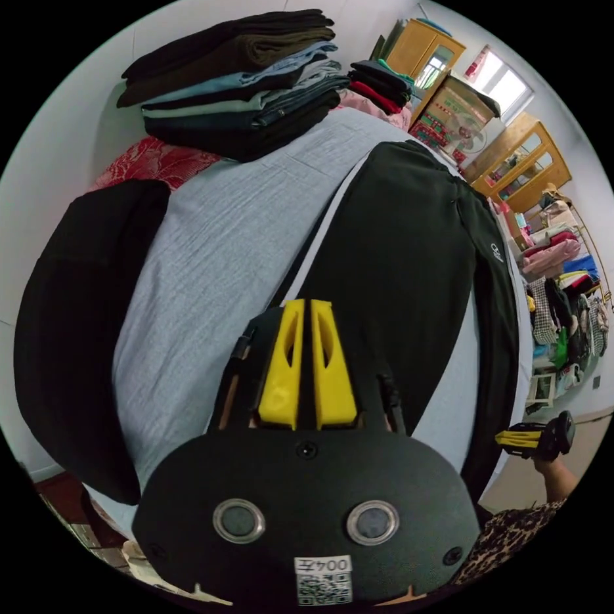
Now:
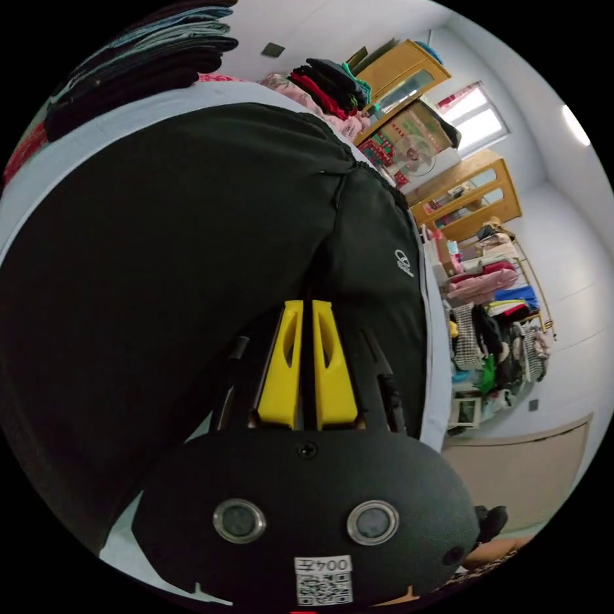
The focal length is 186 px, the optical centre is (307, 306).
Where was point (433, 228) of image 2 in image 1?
[498, 200]
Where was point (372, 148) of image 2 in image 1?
[423, 130]
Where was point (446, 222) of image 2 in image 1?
[509, 193]
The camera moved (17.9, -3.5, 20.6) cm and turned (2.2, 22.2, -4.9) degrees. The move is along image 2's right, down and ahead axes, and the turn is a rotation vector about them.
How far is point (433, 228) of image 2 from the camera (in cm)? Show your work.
In image 1: (498, 200)
Lens distortion: too large to triangulate
Depth by eye ≈ 253.7 cm
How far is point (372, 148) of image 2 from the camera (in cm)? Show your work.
In image 1: (423, 130)
Lens distortion: too large to triangulate
Depth by eye ≈ 185.2 cm
